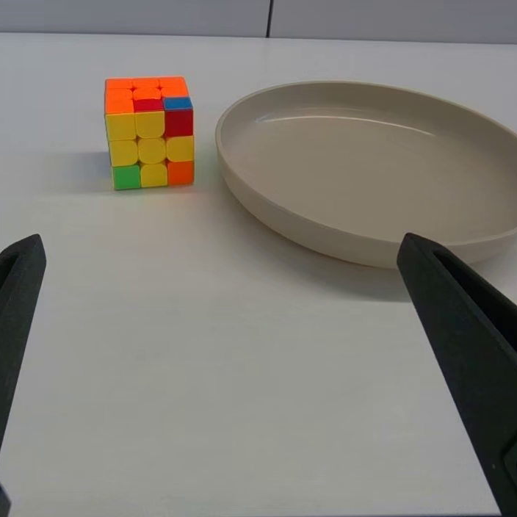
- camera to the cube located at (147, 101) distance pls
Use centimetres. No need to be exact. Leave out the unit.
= 30
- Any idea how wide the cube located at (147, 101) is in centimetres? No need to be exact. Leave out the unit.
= 5
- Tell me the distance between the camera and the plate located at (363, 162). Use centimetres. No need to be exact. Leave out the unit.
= 35
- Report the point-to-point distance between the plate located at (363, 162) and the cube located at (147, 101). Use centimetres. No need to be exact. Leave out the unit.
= 16
